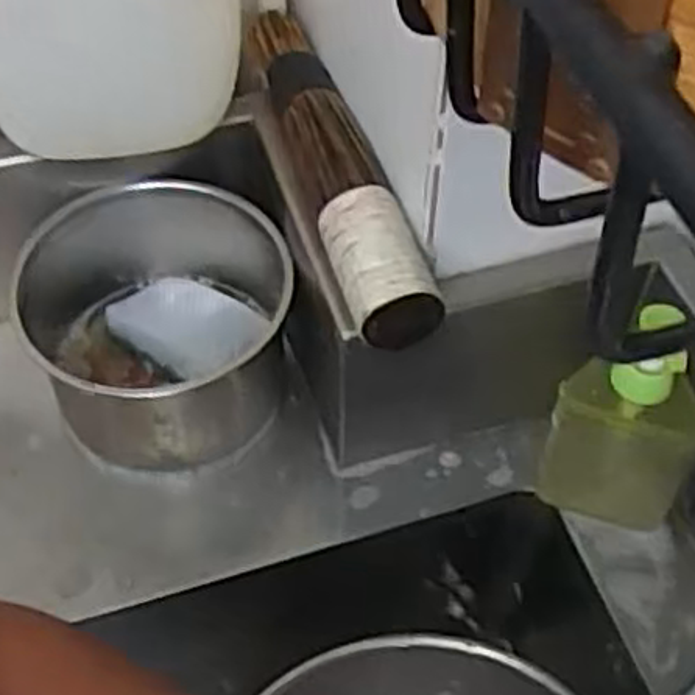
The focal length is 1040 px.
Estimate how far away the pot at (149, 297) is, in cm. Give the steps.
Endpoints: (153, 179), (153, 472)
Physical size ≈ 20.3 cm
Apparent size = 472 − 179 = 293 px
Depth = focal length × physical size ÷ apparent size = 1040 × 20.3 ÷ 293 = 72.1 cm
